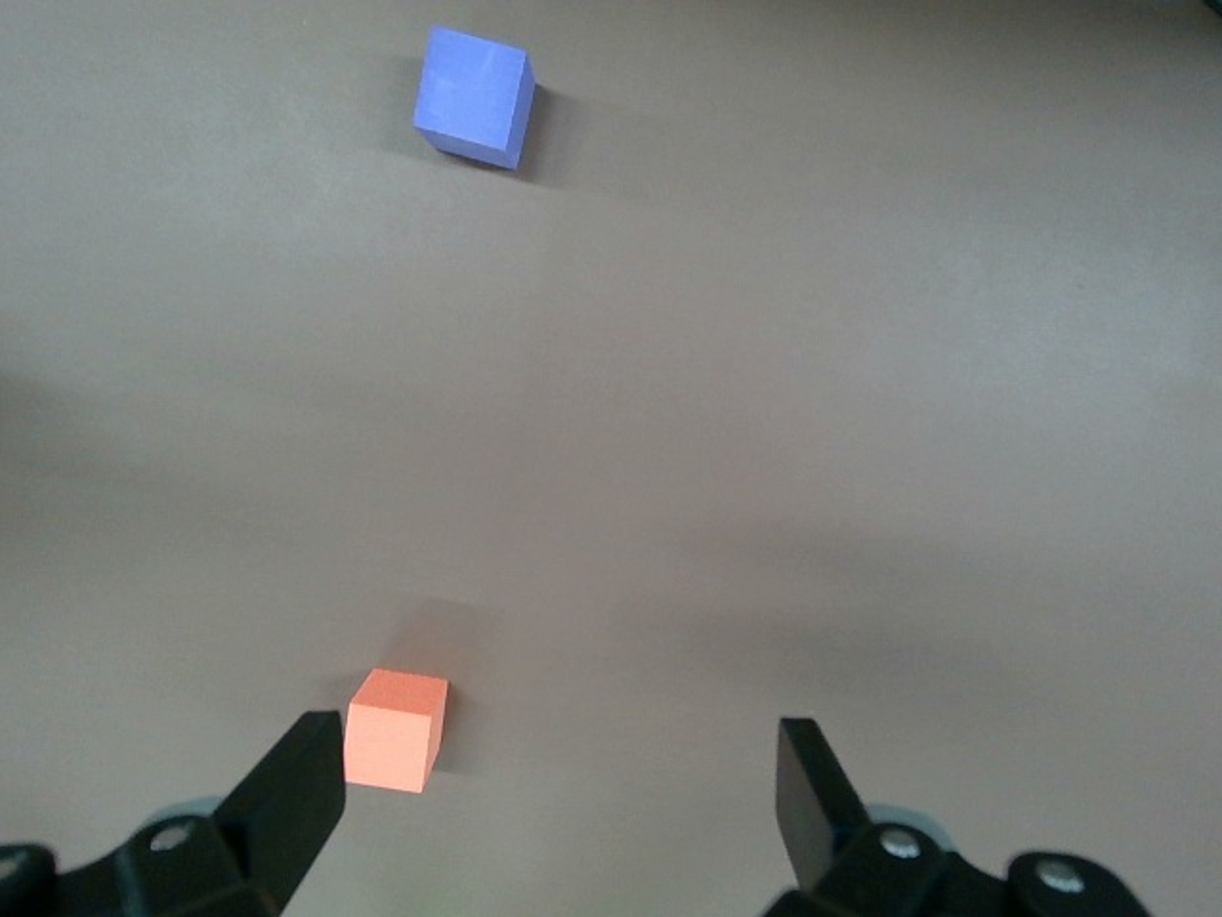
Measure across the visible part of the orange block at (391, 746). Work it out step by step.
True span ≈ 8.3 cm
Opposite edges: (385, 788), (402, 672)
Span in pixels = sqrt((402 - 385)^2 + (788 - 672)^2) = 117 px
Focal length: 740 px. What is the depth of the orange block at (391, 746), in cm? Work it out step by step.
Depth = focal length * true span / span in pixels = 740 * 8.3 / 117 = 52.5 cm
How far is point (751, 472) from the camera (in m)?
0.563
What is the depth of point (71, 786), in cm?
59.7
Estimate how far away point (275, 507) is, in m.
0.560
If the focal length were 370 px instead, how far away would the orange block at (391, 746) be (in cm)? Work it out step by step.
Depth = focal length * true span / span in pixels = 370 * 8.3 / 117 = 26.2 cm
